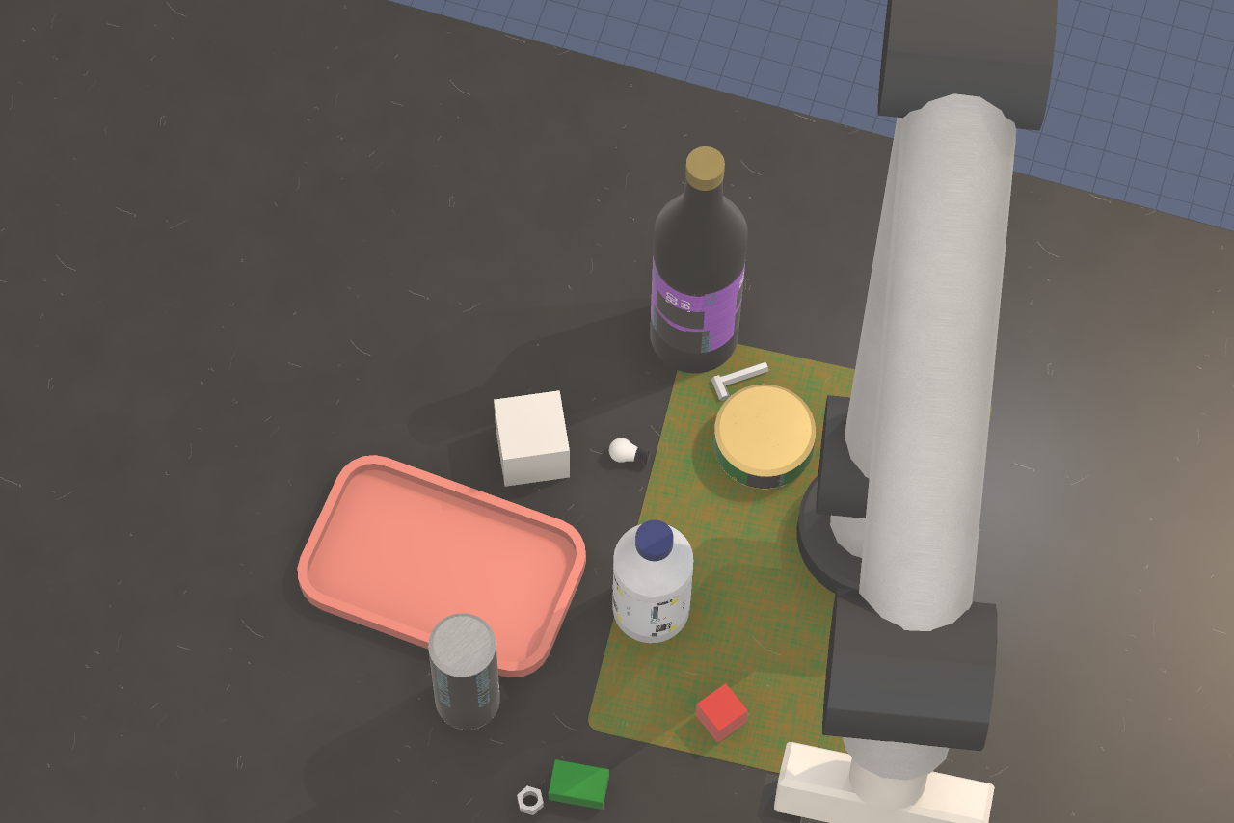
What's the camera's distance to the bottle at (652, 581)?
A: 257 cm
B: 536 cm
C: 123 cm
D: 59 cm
A
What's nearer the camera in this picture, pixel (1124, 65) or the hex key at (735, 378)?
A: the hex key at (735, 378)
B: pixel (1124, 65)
A
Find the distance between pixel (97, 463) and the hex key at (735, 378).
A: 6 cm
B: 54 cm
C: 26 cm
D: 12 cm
B
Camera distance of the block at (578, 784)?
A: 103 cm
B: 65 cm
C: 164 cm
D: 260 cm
D
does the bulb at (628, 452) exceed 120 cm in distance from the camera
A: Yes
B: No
A
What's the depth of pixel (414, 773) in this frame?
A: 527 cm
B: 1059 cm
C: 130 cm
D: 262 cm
D
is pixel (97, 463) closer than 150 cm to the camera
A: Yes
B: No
B
